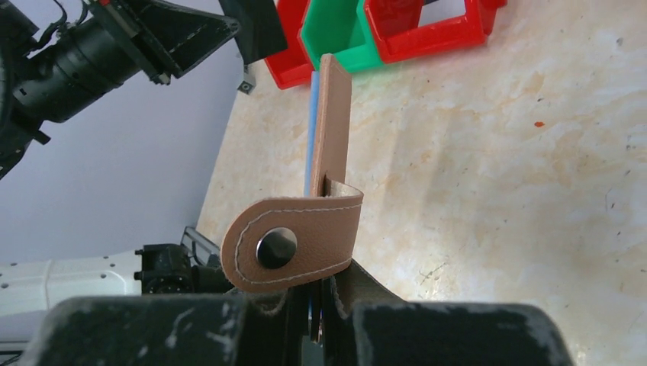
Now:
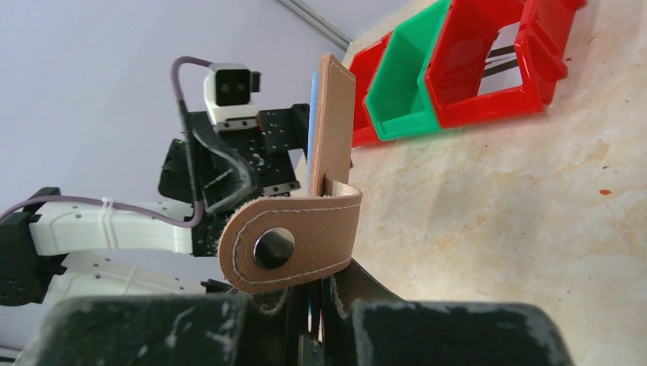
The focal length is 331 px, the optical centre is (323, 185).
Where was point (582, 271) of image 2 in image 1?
[517, 201]
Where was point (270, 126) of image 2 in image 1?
moved
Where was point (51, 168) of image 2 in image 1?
out of view
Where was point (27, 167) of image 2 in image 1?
out of view
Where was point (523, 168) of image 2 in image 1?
[465, 103]
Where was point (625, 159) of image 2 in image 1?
[557, 91]
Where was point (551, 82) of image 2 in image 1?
[491, 11]
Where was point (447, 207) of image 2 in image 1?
[392, 146]
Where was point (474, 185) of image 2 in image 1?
[417, 123]
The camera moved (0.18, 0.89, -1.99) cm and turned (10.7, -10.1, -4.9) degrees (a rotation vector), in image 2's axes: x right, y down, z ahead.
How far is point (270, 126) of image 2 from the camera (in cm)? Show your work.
Match in image 1: it moved, so can't triangulate
Estimated depth ≈ 36.1 cm
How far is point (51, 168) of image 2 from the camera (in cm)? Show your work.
Match in image 1: out of view, so can't triangulate
Estimated depth ≈ 67.1 cm
